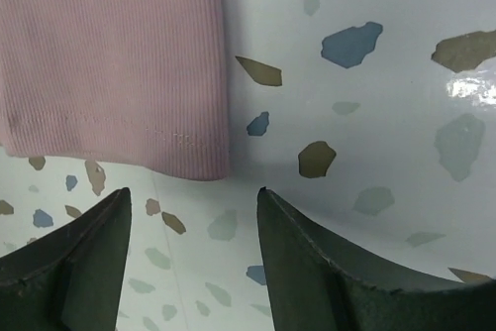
Input: Which way must you shift to be aligned with the pink cloth seen at 55,32: left or right?
Output: left
Input: remaining end effector advance to the pink cloth seen at 55,32 in millimetres? Number only.
Output: 58
